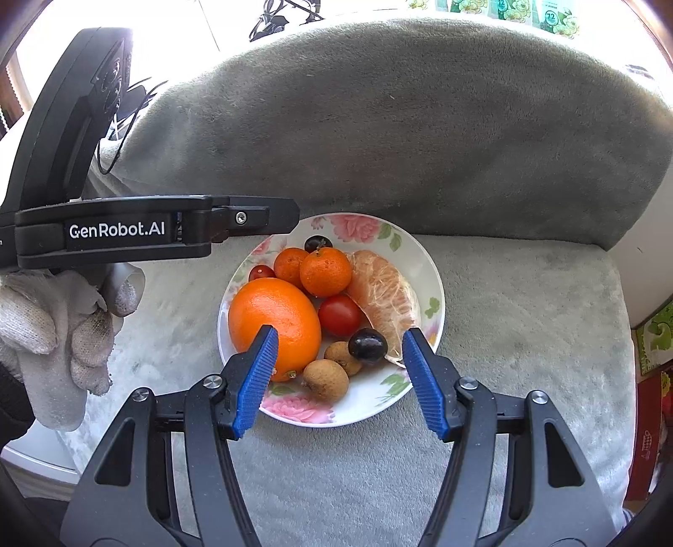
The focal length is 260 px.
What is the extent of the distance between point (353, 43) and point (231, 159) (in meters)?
0.135

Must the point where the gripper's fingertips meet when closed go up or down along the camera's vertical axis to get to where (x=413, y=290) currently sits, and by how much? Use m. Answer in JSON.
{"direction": "up", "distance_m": 0.020}

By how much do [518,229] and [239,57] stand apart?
274 mm

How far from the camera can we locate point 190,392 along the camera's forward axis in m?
0.067

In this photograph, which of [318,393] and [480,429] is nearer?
[480,429]

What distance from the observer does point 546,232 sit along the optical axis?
189mm

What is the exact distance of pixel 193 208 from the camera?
6.9cm

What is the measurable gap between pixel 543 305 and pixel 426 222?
0.133 meters

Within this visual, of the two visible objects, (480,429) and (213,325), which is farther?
(213,325)

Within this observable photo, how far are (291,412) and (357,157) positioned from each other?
0.617 feet

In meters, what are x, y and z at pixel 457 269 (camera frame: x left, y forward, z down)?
(-0.105, 0.210, 0.004)

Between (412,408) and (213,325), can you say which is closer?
(412,408)

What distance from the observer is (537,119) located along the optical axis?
112 mm

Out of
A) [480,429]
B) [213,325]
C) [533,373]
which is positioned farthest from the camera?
[213,325]

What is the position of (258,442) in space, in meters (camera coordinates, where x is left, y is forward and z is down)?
(0.061, 0.161, 0.138)

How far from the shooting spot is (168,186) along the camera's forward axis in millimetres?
229

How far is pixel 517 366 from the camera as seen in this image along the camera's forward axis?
0.492 ft

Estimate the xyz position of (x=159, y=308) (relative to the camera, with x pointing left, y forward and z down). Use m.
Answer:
(0.222, 0.266, 0.054)

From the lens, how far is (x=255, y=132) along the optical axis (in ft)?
0.569

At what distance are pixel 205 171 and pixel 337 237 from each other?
5.47 inches

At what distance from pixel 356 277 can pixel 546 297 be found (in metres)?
0.168

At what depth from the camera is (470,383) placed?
7.1 cm

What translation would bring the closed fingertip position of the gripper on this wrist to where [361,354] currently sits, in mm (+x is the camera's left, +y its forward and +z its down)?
(-14, 27, 20)

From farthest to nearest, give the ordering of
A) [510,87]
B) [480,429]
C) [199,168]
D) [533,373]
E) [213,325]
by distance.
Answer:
[213,325], [199,168], [533,373], [510,87], [480,429]

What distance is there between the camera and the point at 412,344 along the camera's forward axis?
0.100m

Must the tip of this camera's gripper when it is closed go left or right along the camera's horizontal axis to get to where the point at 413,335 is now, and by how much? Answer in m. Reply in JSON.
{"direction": "right", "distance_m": 0.031}

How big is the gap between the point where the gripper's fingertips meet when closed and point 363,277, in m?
0.065
